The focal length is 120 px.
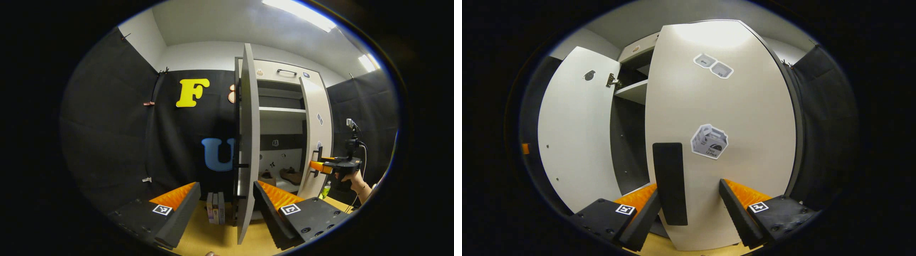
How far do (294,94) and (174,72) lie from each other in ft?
3.61

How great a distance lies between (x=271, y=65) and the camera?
47.0 centimetres

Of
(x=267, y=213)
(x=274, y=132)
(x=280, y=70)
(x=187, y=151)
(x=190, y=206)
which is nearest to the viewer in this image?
(x=267, y=213)

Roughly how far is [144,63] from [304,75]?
48.22 inches

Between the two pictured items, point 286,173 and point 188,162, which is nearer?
point 286,173

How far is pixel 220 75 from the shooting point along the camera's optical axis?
94.4 cm

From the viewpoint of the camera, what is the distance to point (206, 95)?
2.987ft

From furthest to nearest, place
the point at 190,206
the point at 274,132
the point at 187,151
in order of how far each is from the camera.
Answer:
the point at 187,151
the point at 274,132
the point at 190,206

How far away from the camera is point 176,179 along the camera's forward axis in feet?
2.73

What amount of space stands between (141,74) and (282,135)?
1247 millimetres

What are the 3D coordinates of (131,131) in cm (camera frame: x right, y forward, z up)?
(-69.7, 61.1, -0.5)

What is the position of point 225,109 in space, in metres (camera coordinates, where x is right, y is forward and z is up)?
(-0.006, 0.896, 0.195)

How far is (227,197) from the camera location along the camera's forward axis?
0.81m

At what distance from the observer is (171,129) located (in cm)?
85.5

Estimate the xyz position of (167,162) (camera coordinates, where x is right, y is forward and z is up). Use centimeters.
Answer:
(-49.6, 83.1, -29.4)

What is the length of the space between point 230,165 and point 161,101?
33.62 inches

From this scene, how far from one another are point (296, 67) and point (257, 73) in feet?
0.89

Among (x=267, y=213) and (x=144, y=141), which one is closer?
(x=267, y=213)

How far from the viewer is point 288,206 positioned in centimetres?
6.3

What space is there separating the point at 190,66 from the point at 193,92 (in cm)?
39.8

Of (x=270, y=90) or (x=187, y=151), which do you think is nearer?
(x=270, y=90)

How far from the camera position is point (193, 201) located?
10.6 cm

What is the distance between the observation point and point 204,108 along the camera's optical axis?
89.6 centimetres
